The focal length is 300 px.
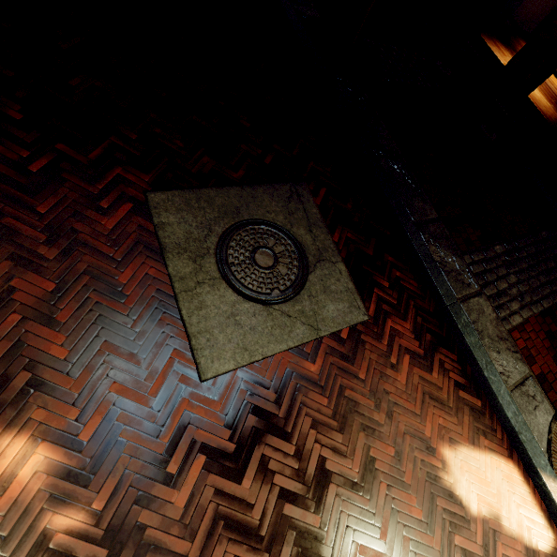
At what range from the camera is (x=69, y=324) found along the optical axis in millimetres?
2491

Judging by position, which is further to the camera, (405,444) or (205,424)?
(405,444)

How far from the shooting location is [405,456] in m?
3.02

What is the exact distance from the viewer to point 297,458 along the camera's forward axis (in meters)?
2.66

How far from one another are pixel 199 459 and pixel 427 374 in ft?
8.85

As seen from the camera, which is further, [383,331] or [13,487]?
[383,331]

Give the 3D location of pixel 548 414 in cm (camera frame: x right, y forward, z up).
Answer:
(350, 378, -177)

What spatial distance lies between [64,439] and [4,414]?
430mm

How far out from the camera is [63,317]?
2495 millimetres

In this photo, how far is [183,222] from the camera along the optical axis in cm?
324

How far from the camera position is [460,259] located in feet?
14.6

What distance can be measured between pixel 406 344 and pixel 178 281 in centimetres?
274

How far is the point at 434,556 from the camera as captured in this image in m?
2.72

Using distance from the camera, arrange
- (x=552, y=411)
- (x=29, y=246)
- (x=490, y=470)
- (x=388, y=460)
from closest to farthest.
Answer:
(x=29, y=246) < (x=388, y=460) < (x=490, y=470) < (x=552, y=411)

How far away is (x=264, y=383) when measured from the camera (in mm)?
2840

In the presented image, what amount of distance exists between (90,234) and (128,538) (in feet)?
8.06

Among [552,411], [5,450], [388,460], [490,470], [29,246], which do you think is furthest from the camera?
[552,411]

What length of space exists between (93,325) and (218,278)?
1.16 m

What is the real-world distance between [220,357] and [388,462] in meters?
1.98

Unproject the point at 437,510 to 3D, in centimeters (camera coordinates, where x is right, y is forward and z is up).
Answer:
(159, 290, -231)

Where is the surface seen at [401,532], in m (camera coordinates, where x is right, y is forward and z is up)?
(1.15, 2.71, -2.35)

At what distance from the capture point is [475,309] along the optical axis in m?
4.12

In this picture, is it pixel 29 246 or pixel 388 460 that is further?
pixel 388 460
